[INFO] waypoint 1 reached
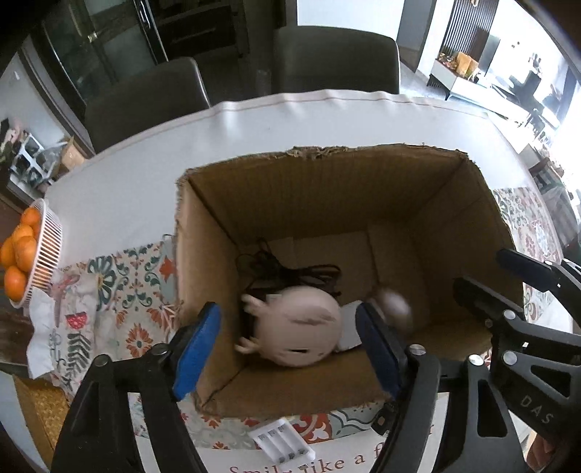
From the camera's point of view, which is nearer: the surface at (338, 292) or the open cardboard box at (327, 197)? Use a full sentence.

From the camera's viewpoint, the closer of the surface at (338, 292) and the open cardboard box at (327, 197) is the open cardboard box at (327, 197).

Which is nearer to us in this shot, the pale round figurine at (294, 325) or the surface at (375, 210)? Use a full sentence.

Of the pale round figurine at (294, 325) and the surface at (375, 210), the lower depth value goes to the pale round figurine at (294, 325).

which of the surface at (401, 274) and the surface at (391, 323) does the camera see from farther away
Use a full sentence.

For the surface at (401, 274) versus the surface at (391, 323), the deeper object is the surface at (401, 274).

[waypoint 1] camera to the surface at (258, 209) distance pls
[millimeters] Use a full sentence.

The distance from the camera to the surface at (258, 209) comes out to 187 mm.

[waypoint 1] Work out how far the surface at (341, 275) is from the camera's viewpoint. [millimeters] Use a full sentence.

Measured from the camera, the surface at (341, 275) is 250 mm away.

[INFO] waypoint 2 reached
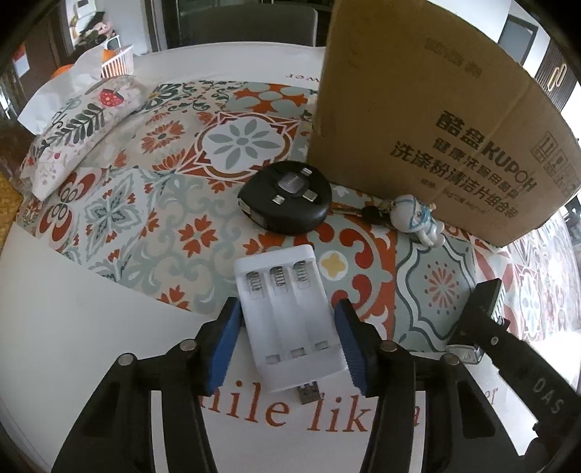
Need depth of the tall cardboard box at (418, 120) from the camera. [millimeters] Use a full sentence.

The distance from the camera to the tall cardboard box at (418, 120) is 94 mm.

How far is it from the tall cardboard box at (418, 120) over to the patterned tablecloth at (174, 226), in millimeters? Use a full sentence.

The patterned tablecloth at (174, 226) lies at a distance from the tall cardboard box at (418, 120) of about 170 mm.

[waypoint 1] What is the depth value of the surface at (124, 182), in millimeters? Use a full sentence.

Relative to the camera, the surface at (124, 182) sits at a depth of 333 mm.

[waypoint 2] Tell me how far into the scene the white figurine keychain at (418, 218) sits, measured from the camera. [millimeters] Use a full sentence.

The image puts the white figurine keychain at (418, 218) at a depth of 133 mm.

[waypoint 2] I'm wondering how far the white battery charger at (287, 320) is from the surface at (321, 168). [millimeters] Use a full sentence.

The surface at (321, 168) and the white battery charger at (287, 320) sit about 108 mm from each other.

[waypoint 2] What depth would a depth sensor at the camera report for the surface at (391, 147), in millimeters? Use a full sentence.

The range from the camera to the surface at (391, 147) is 119 mm.

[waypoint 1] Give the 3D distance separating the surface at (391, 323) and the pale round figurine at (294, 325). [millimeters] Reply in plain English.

Straight-line distance, the surface at (391, 323) to the pale round figurine at (294, 325): 100 mm.

